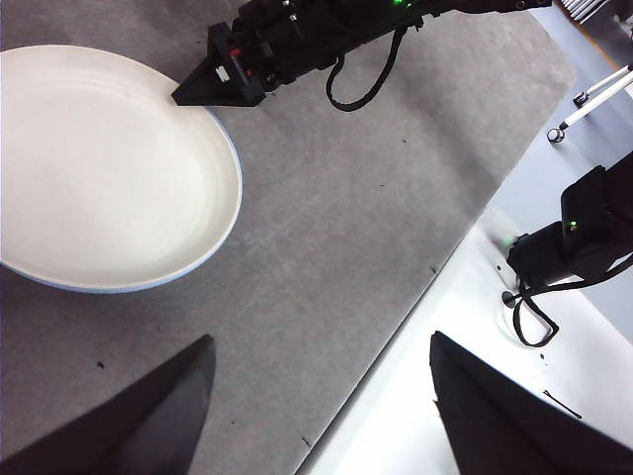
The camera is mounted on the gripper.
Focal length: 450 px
[INFO] lens-to-point at 104,411 distance (m): 0.083
[INFO] lens-to-point at 263,50 distance (m): 0.337
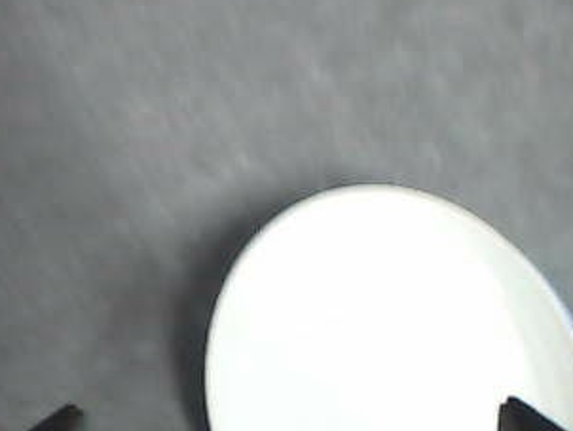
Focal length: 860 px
[INFO] lens-to-point at 114,287 distance (m): 0.405
[INFO] lens-to-point at 473,411 distance (m): 0.425
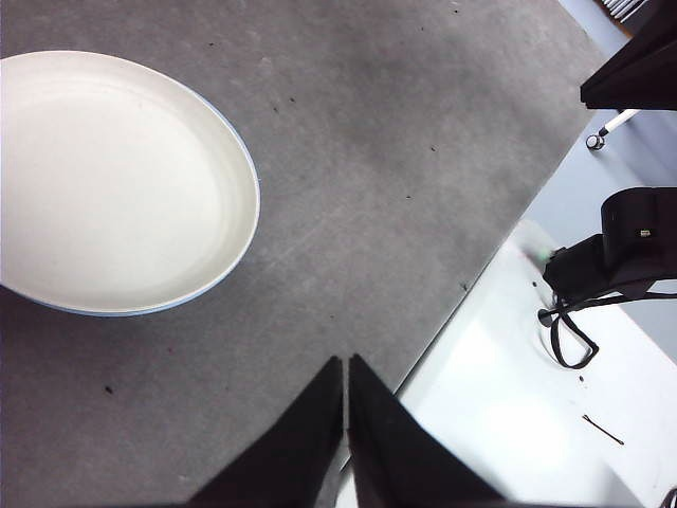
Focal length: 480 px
[INFO] lens-to-point at 315,42 distance (m): 0.507
[INFO] lens-to-point at 206,163 distance (m): 0.329
